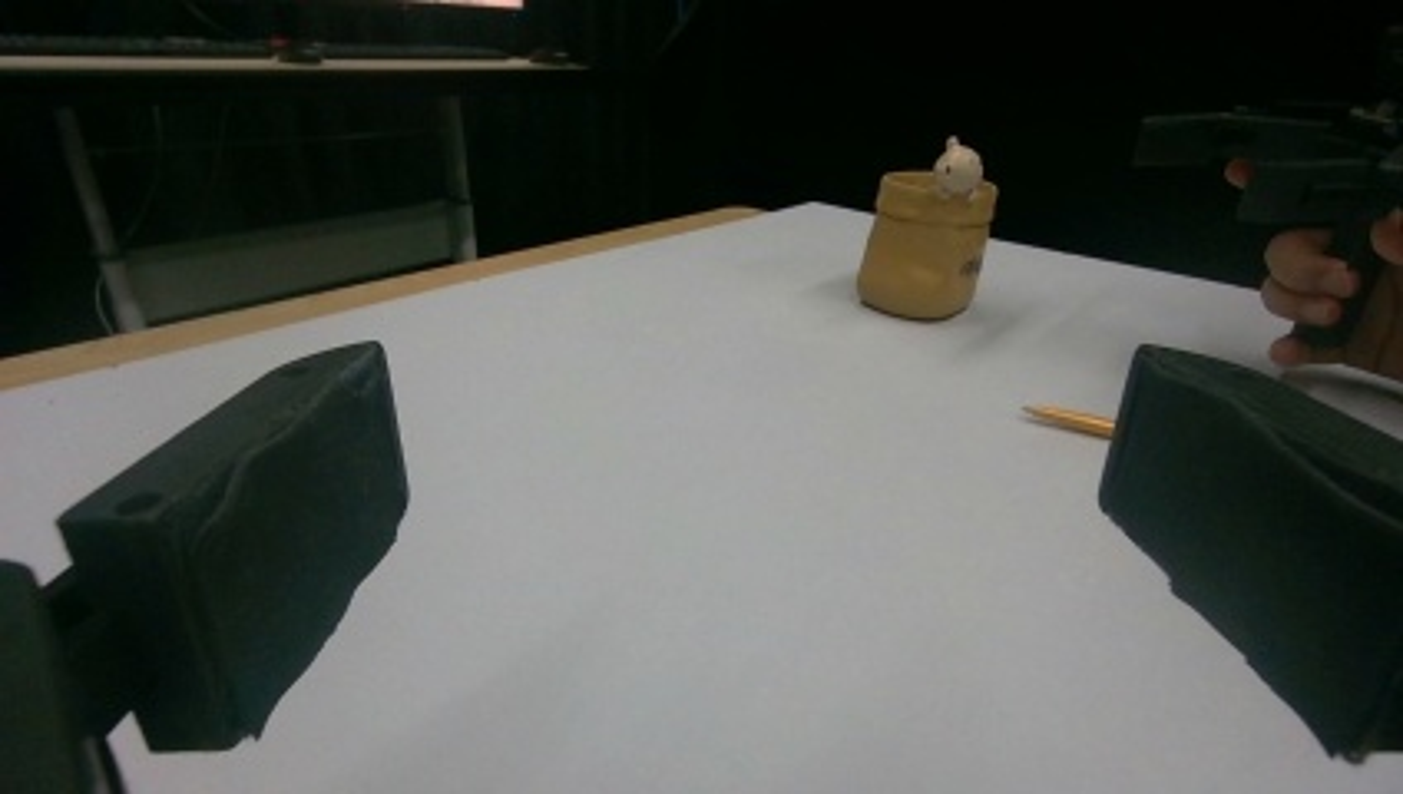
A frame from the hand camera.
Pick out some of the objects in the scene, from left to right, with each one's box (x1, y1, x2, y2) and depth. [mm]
tan cup: [857, 172, 996, 321], 434 mm
small white pig figurine: [933, 136, 983, 202], 409 mm
yellow pencil: [1026, 407, 1115, 440], 326 mm

